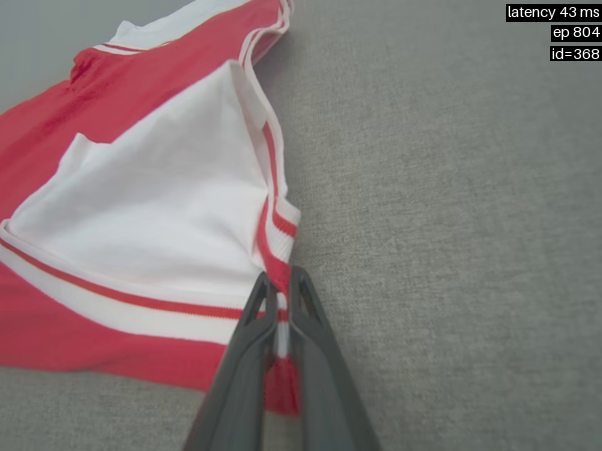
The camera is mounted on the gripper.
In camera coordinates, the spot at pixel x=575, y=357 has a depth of 3.1 inches.
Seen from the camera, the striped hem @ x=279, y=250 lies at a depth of 3.9 inches.
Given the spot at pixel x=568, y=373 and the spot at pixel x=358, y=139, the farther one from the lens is the spot at pixel x=358, y=139.
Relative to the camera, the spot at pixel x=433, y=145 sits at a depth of 4.7 inches.
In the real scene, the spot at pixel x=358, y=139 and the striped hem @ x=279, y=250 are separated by 2.4 inches, point to point.
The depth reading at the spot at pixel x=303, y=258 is 4.4 inches.
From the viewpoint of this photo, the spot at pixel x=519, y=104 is 4.7 inches away.
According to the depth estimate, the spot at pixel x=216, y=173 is 4.8 inches from the camera.
